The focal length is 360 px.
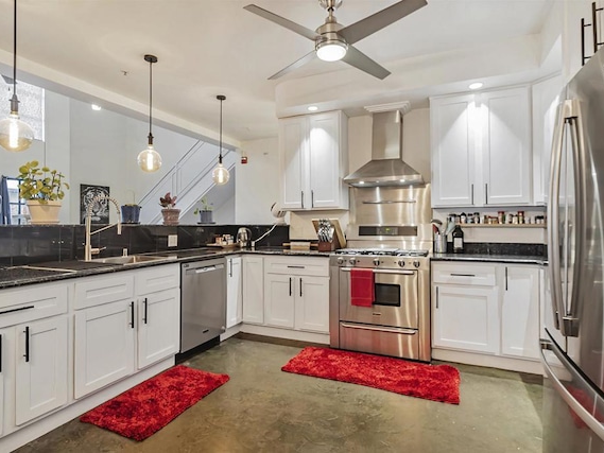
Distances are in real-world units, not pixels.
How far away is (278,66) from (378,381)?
115 inches

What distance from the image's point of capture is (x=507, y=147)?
3.35 meters

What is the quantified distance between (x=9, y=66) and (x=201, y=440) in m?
3.29

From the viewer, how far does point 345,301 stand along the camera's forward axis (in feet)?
11.6

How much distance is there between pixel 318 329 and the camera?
3707 millimetres

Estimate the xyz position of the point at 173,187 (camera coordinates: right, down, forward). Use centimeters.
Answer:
(-292, -89, 812)

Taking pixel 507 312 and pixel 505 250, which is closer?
pixel 507 312

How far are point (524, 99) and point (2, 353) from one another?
4254 mm

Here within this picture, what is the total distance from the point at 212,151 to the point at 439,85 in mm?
5352

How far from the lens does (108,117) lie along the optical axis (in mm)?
8403

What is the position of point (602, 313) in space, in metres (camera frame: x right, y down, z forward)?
(0.96, 0.28, 1.18)

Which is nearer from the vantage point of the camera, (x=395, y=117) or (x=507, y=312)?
(x=507, y=312)

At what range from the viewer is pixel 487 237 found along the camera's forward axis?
367cm

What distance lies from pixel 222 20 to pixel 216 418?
2.76 meters

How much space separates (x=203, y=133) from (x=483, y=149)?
12.5 feet

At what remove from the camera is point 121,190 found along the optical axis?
851cm

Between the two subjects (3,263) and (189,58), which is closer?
(3,263)

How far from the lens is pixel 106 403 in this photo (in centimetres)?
245

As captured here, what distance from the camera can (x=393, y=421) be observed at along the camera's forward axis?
7.52 feet

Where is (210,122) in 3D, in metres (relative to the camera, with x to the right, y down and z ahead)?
(-1.32, -1.50, 5.16)

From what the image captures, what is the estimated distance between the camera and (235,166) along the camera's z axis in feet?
21.4

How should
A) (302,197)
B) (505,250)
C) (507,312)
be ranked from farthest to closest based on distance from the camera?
(302,197)
(505,250)
(507,312)

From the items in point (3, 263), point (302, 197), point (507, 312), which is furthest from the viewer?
point (302, 197)
